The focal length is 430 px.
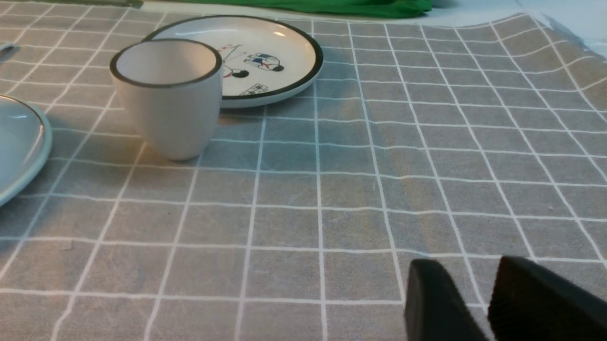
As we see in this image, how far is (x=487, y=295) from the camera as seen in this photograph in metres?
0.255

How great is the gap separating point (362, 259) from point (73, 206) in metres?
0.195

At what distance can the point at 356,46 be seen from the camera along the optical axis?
0.496 metres

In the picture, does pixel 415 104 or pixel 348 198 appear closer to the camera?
pixel 348 198

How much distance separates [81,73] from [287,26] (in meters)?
0.215

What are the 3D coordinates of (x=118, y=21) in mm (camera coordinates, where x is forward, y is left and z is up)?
(510, 228, 186)

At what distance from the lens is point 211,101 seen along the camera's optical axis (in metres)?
0.307

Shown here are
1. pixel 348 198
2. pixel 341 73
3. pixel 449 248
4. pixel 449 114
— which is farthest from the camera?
pixel 341 73

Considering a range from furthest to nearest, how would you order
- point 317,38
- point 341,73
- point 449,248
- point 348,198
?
point 317,38, point 341,73, point 348,198, point 449,248

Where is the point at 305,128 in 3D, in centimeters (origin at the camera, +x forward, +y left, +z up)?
(37.1, 0.5, 4.4)

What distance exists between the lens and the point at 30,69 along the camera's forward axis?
417 mm

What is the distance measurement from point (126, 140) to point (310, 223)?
6.62 inches

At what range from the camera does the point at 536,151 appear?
0.363 metres

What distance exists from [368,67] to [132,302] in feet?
1.090

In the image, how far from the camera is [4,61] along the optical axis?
0.426 m

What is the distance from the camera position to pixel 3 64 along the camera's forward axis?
42.3cm

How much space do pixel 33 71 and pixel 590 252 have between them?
493mm

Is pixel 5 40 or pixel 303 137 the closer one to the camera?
pixel 303 137

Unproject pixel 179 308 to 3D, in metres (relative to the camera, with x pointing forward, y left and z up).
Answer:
(0.239, 0.073, -0.072)

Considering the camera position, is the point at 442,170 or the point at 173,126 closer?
the point at 173,126

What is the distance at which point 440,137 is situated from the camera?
1.221 feet

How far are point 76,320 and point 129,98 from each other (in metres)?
0.142

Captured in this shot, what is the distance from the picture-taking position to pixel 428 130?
379mm
